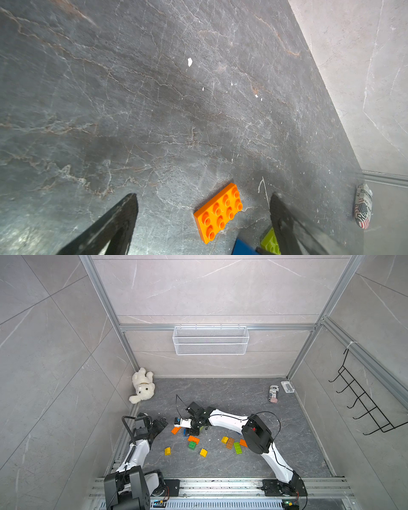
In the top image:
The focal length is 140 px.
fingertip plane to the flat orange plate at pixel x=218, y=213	4 cm
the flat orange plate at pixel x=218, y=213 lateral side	right
